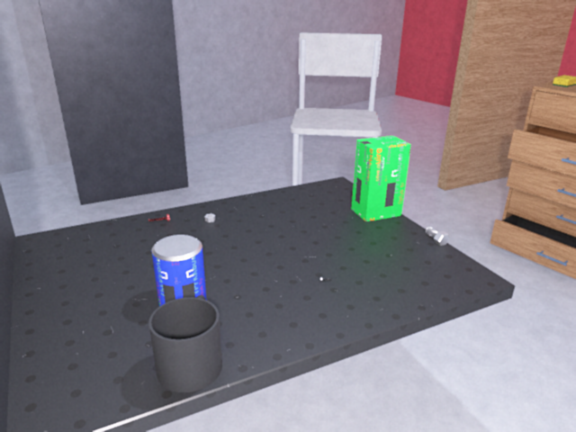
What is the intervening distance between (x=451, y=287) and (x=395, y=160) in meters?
0.302

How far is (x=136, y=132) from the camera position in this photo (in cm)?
251.7

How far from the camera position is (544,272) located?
2.010 meters

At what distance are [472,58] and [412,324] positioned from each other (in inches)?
83.59

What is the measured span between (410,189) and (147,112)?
1.542 m

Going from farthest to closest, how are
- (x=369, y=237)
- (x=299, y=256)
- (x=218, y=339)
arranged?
1. (x=369, y=237)
2. (x=299, y=256)
3. (x=218, y=339)

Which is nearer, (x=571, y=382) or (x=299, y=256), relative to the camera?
(x=299, y=256)

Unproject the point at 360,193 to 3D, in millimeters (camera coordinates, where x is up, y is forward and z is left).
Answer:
(50, 1035, -158)

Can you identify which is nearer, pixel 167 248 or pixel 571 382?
pixel 167 248

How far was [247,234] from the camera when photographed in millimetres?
976

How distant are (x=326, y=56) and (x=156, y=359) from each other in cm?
217.7

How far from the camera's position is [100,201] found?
2580 millimetres

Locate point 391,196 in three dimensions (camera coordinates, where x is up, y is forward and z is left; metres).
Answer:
(0.042, 1.028, -0.225)

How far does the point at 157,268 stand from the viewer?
0.702m

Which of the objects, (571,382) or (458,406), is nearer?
(458,406)

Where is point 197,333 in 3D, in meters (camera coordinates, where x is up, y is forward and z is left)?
(-0.165, 0.666, 0.127)

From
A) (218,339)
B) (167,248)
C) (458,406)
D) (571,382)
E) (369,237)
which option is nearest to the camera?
(218,339)

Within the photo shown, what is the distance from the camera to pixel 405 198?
2.675 meters

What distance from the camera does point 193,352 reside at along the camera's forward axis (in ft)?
1.891

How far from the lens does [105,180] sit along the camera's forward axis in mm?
2547

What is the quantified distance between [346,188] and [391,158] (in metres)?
0.226

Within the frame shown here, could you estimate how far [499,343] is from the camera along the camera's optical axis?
5.289 ft

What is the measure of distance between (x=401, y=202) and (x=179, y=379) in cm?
63.9
